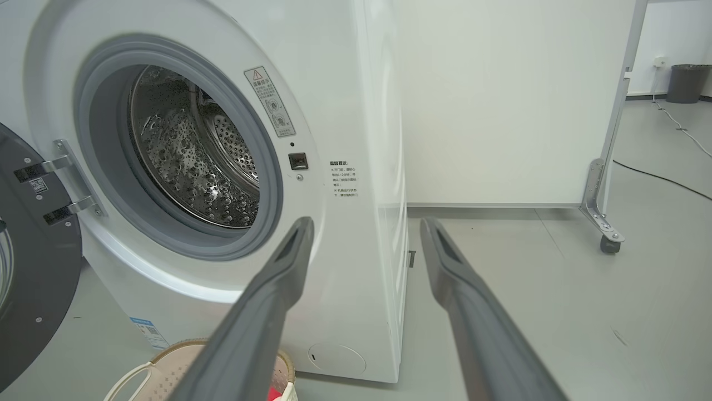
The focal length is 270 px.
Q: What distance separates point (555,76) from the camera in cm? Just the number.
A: 62.9
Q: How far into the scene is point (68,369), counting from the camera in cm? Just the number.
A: 56.3
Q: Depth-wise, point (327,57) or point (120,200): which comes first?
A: point (327,57)
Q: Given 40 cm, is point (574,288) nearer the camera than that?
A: No.
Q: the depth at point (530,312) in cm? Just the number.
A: 57.0
